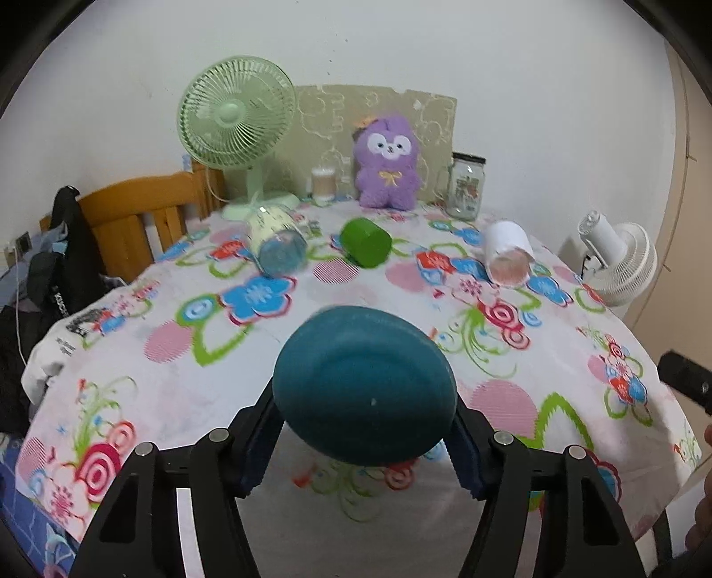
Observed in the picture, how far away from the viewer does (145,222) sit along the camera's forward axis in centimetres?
60.0

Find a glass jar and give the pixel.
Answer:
(467,187)

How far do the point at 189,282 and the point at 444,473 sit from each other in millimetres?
335

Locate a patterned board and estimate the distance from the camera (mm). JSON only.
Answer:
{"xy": [326, 126], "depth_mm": 524}

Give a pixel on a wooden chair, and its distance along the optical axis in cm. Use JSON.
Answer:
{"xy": [133, 213], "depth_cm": 55.3}

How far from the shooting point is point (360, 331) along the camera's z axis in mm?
79

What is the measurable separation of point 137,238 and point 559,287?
101.9 centimetres

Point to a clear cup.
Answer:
[277,245]

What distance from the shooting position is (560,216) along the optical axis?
641 mm

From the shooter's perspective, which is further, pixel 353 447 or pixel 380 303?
pixel 380 303

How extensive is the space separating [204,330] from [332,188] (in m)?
0.47

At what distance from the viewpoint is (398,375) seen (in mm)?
79

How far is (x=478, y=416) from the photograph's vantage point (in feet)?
0.29

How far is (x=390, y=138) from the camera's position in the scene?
489mm

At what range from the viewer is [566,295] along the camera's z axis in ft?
0.99

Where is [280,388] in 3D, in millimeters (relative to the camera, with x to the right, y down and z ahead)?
(-25, 25, 84)

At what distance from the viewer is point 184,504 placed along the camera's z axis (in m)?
0.10

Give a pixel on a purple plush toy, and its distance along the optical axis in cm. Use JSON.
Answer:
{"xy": [387, 163], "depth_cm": 49.5}

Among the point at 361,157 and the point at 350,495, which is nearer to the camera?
the point at 350,495

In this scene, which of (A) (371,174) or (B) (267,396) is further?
(A) (371,174)

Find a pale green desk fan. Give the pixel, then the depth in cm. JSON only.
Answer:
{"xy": [236, 120], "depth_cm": 33.2}

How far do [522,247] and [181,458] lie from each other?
1.139 feet

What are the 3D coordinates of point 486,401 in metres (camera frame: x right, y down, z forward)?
(0.093, 0.066, 0.176)
